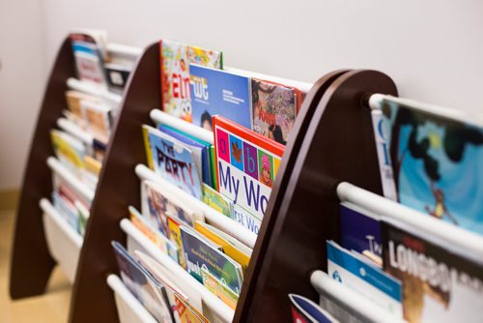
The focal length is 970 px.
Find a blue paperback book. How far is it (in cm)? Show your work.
Location: (219, 96)
Endpoints: (190, 79), (250, 114)
Span in the image = √((250 − 190)² + (114 − 79)²) = 69 px
True span ≈ 14.1 cm
Depth = focal length × true span / span in the image = 970 × 14.1 / 69 = 198.2 cm
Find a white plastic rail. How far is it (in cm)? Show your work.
Location: (204, 207)
Endpoints: (136, 166), (254, 242)
Span in the image = √((254 − 136)² + (242 − 166)²) = 140 px
True span ≈ 27.0 cm
Depth = focal length × true span / span in the image = 970 × 27.0 / 140 = 187.1 cm
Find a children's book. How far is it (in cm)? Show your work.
Location: (245, 168)
Endpoints: (233, 122), (257, 232)
Span in the image = √((257 − 233)² + (232 − 122)²) = 113 px
True span ≈ 21.3 cm
Depth = focal length × true span / span in the image = 970 × 21.3 / 113 = 182.8 cm
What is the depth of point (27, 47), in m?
3.698
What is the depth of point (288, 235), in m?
1.624
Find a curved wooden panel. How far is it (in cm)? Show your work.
Location: (39, 187)
Endpoints: (21, 297), (68, 38)
Span in the image = √((68 − 21)² + (297 − 38)²) = 263 px
True span ≈ 79.7 cm
Depth = focal length × true span / span in the image = 970 × 79.7 / 263 = 294.0 cm
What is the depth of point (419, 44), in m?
1.610
